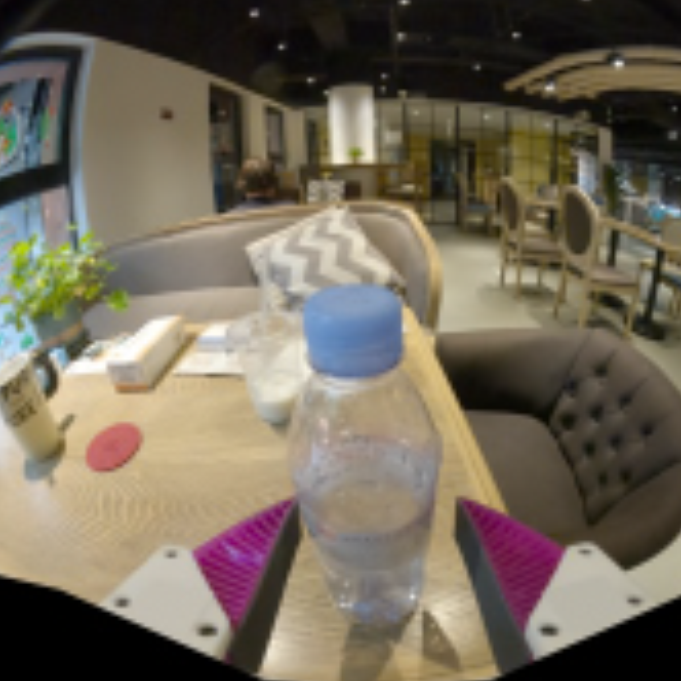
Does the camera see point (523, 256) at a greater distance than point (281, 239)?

Yes.

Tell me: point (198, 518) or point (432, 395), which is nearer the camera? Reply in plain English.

It looks like point (198, 518) is nearer.

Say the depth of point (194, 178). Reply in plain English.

That's 299cm.

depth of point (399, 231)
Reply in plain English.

137cm, roughly.

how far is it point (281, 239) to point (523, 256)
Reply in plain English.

211cm or so.

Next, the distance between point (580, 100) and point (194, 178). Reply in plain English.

617cm or so.

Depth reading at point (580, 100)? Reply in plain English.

It's roughly 403cm from the lens.

